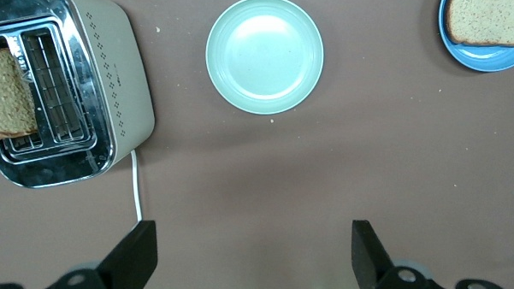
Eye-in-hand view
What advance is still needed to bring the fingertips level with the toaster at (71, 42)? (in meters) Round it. Roughly 0.24 meters.
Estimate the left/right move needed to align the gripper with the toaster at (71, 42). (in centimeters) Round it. 23 centimeters left to line up with the toaster at (71, 42).
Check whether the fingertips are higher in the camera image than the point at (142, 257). Yes.
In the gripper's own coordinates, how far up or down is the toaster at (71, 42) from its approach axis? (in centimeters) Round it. In the gripper's own frame, the vertical correction needed to align with the toaster at (71, 42) is 11 centimeters up.
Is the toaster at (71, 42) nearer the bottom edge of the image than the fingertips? No.
